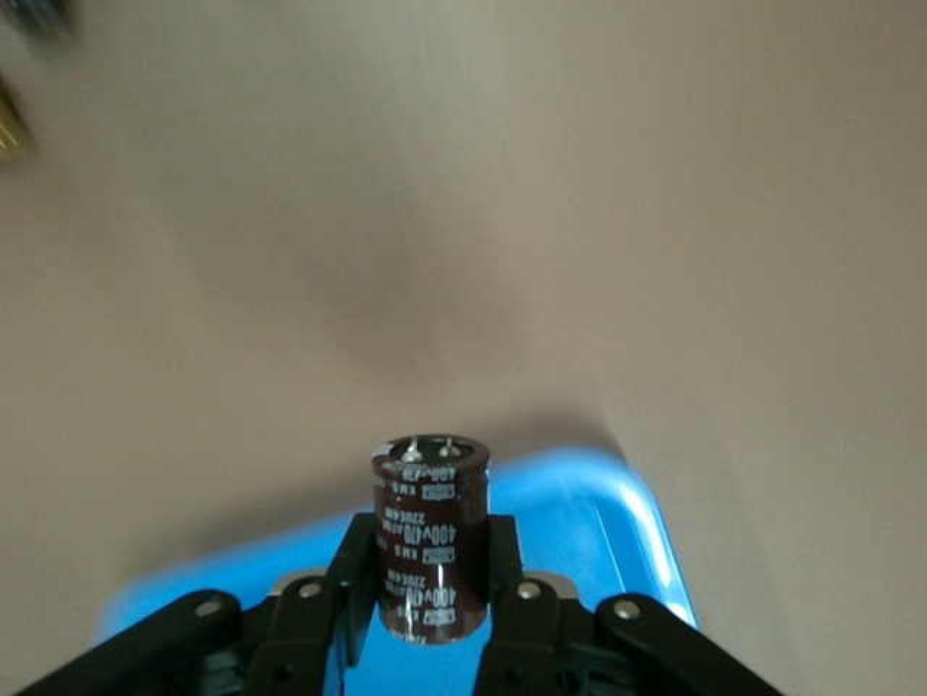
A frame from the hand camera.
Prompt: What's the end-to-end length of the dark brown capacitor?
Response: 0.051 m

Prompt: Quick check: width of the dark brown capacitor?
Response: 0.028 m

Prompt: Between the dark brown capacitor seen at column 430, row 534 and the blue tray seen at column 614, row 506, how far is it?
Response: 0.130 m

